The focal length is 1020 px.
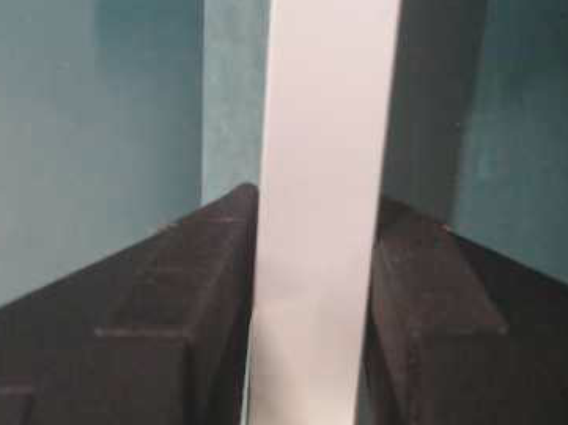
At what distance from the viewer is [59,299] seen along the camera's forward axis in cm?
10.0

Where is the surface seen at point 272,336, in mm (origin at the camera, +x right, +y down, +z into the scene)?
(-1, 16, 130)

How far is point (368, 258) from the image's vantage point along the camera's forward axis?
126 millimetres

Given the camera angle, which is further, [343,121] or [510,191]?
[510,191]

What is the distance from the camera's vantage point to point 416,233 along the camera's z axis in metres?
0.127

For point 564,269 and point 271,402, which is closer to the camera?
point 271,402

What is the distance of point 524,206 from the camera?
186 mm

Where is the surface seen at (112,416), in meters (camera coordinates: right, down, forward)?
(-0.013, 0.015, 0.078)

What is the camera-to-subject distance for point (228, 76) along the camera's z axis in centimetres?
17.9

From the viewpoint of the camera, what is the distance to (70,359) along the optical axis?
8.6 cm

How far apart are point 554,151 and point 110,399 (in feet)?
0.395

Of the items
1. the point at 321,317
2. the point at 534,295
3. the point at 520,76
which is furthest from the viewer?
the point at 520,76

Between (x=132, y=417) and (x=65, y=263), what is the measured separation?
0.407ft

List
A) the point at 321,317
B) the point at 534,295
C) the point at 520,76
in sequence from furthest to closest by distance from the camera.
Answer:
the point at 520,76 > the point at 321,317 > the point at 534,295

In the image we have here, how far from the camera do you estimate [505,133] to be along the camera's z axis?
179 millimetres

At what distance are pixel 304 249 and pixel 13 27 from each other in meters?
0.080

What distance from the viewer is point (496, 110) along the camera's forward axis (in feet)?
0.583

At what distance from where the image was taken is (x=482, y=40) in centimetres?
17.2

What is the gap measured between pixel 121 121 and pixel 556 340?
111mm

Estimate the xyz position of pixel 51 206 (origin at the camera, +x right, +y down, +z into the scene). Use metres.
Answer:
(-0.044, -0.001, 0.193)

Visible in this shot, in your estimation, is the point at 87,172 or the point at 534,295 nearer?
the point at 534,295

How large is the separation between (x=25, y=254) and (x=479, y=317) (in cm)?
12.2
